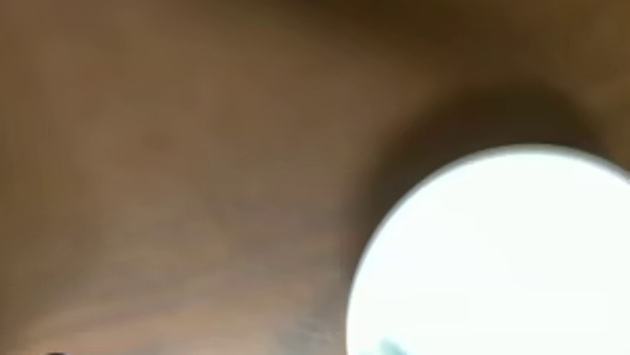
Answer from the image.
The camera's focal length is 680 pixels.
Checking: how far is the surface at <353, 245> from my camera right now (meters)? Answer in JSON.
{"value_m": 0.265}
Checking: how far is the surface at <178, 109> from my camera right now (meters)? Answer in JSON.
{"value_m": 0.264}
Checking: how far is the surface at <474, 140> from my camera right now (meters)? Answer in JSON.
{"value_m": 0.263}
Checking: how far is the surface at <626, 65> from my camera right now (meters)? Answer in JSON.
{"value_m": 0.262}
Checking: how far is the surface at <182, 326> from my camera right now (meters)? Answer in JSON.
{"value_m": 0.266}
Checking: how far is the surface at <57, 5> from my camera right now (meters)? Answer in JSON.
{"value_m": 0.263}
